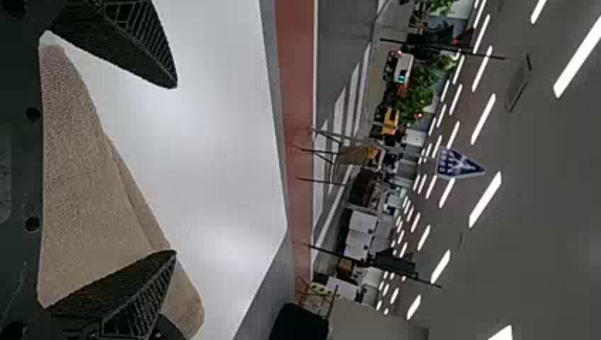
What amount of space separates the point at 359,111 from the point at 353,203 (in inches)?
120.73

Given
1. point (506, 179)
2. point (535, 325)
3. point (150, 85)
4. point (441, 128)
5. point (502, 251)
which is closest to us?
point (150, 85)

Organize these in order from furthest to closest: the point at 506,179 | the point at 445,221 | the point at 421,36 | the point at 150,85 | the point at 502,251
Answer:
the point at 421,36 > the point at 445,221 > the point at 506,179 > the point at 502,251 > the point at 150,85

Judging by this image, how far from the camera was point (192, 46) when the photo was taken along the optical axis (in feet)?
1.27

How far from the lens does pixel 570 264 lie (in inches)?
103.25

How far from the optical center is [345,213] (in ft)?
27.13

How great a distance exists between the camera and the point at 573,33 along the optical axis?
11.747ft

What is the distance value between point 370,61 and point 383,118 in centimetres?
240.3

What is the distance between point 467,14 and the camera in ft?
26.25

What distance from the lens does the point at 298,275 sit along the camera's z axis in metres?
5.10

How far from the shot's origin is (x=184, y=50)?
14.94 inches

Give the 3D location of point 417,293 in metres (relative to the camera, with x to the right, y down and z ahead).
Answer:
(2.512, 2.703, 6.575)

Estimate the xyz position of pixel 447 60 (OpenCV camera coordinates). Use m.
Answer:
(4.018, -2.986, 8.372)

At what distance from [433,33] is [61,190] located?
8555 millimetres

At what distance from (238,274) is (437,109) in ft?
29.51

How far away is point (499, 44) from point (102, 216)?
25.037ft

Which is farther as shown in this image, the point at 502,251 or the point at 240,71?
the point at 502,251

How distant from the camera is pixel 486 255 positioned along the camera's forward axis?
4207mm

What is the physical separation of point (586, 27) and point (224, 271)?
182.74 inches

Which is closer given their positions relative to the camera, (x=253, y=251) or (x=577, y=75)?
(x=253, y=251)

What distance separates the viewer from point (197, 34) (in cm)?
39.1

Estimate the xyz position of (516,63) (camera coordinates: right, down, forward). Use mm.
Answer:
(3582, -1758, 5040)

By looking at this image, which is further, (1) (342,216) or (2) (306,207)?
(1) (342,216)
